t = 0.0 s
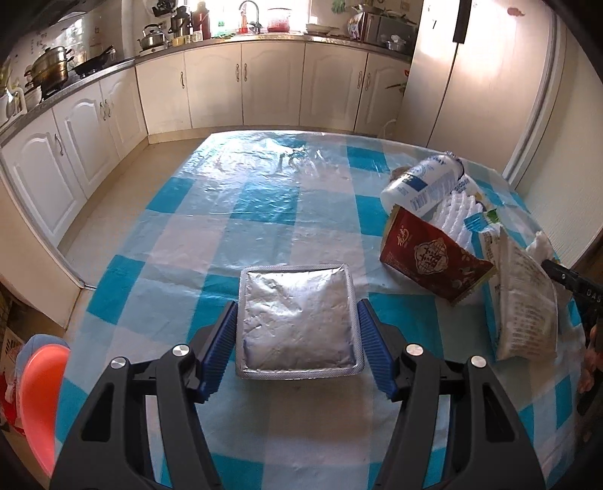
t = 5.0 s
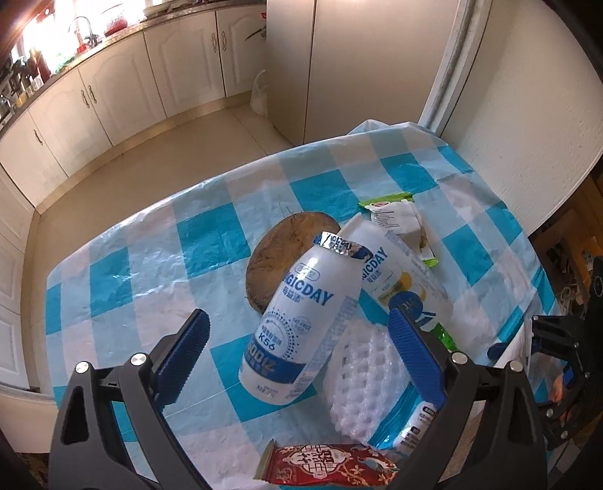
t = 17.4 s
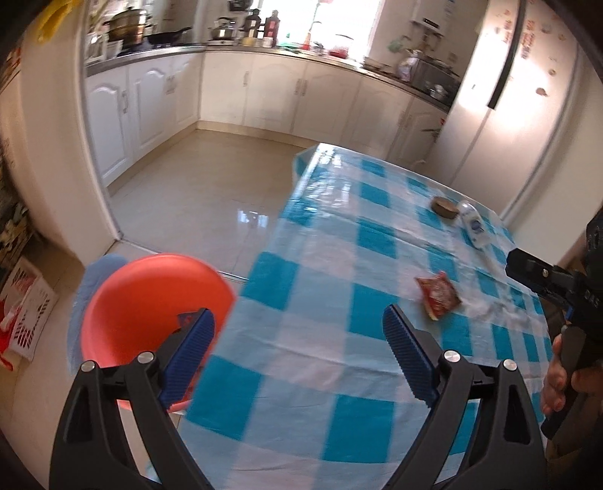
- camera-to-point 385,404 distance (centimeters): 15
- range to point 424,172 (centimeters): 133
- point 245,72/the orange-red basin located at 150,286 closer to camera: orange-red basin located at 150,286
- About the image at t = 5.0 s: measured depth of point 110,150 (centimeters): 103
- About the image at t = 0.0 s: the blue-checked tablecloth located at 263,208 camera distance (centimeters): 20
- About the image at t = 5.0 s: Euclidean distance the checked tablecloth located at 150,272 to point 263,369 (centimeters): 13
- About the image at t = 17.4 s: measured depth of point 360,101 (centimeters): 143
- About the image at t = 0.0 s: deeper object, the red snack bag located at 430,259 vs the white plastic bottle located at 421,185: white plastic bottle
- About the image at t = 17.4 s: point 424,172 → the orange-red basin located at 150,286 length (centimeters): 159
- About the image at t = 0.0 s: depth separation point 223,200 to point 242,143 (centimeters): 8
